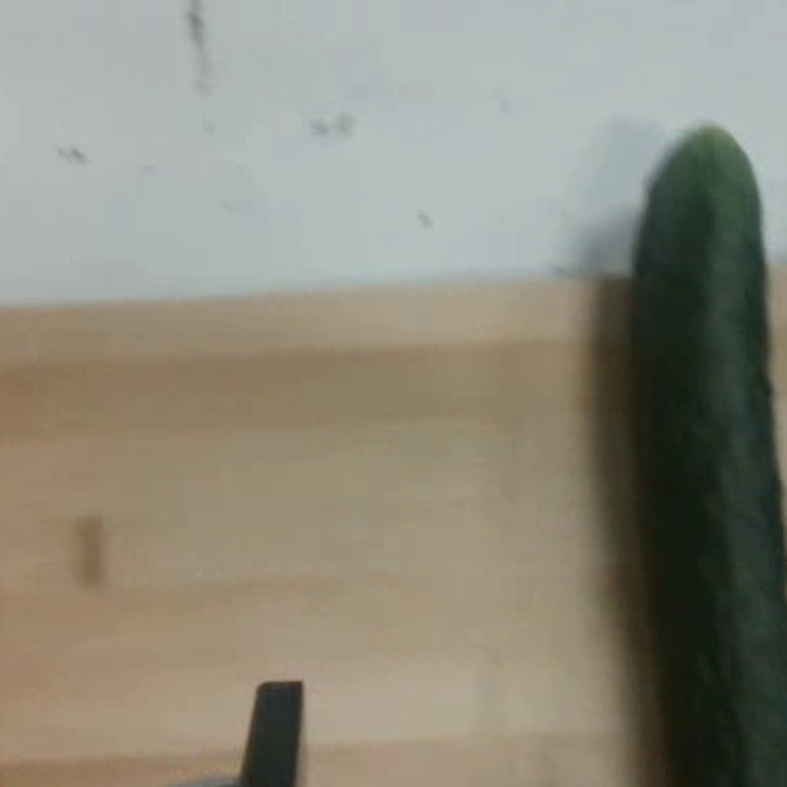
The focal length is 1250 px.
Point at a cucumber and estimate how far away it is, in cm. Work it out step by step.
Position in the image: (713, 527)
Endpoints: (645, 533), (781, 520)
Size in the image = √((781 − 645)² + (533 − 520)²) = 137 px
True size ≈ 3.5 cm
Distance = focal length × true size ÷ size in the image = 1250 × 3.5 ÷ 137 = 31.9 cm
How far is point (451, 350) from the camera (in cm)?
37.3
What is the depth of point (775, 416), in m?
0.344
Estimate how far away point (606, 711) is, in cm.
35.0
